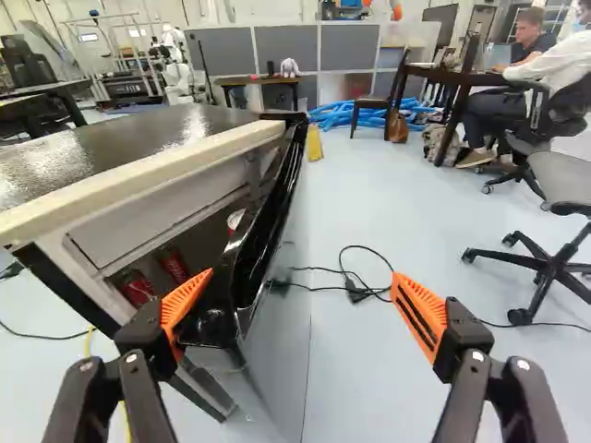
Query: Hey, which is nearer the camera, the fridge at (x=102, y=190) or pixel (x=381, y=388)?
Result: the fridge at (x=102, y=190)
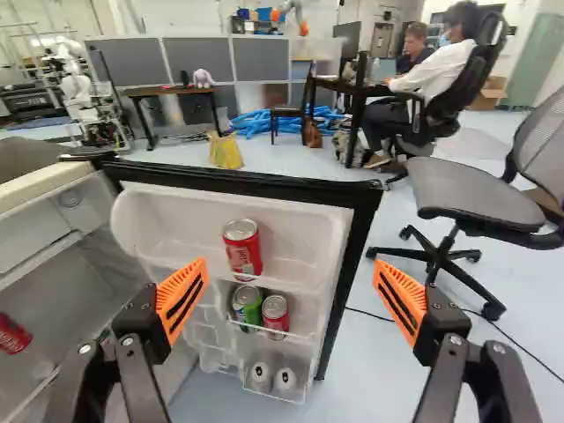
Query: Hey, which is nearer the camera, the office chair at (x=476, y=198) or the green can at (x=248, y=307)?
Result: the green can
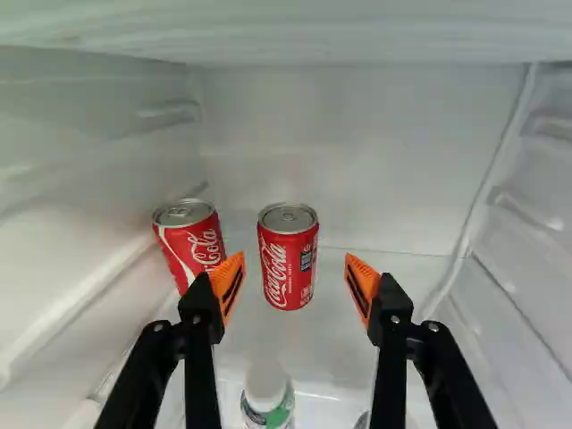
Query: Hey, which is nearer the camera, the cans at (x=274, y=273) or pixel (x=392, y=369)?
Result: pixel (x=392, y=369)
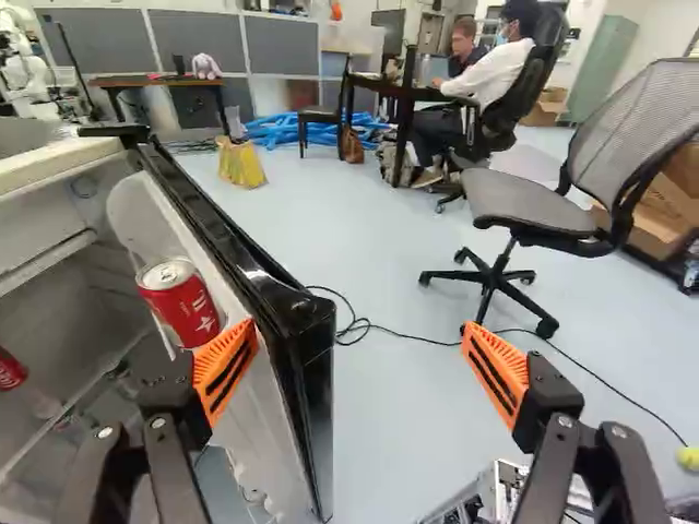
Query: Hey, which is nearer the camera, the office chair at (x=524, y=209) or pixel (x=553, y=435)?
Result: pixel (x=553, y=435)
